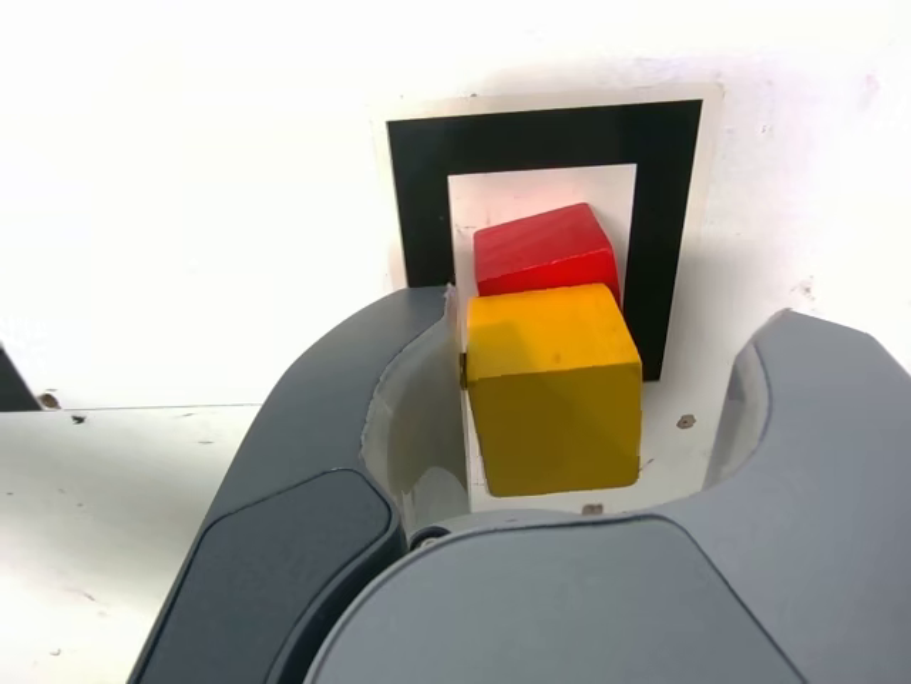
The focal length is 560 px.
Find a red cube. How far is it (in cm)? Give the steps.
Position in the image: (558, 248)
Opposite edges: (474, 254), (612, 254)
Apparent span = 612 − 474 = 138 px
Actual span ≈ 4.3 cm
Distance from the camera = focal length × actual span / apparent span = 560 × 4.3 / 138 = 17.4 cm
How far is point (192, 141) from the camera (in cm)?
17.9
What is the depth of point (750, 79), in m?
0.164
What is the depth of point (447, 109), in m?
0.172
